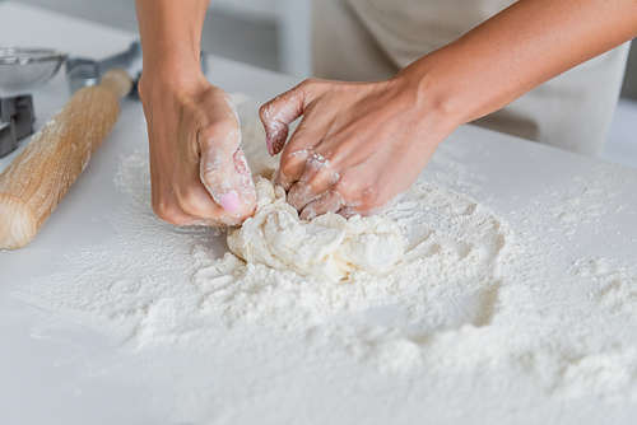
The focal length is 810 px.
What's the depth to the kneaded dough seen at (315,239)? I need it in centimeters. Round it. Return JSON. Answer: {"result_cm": 60}
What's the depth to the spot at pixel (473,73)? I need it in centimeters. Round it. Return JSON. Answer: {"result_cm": 62}
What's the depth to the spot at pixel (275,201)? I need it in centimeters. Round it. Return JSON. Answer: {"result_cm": 64}
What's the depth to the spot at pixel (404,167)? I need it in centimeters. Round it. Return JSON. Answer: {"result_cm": 63}
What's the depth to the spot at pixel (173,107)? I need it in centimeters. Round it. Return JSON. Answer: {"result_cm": 66}
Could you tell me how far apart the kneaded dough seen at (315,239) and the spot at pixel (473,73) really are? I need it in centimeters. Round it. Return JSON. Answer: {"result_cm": 18}
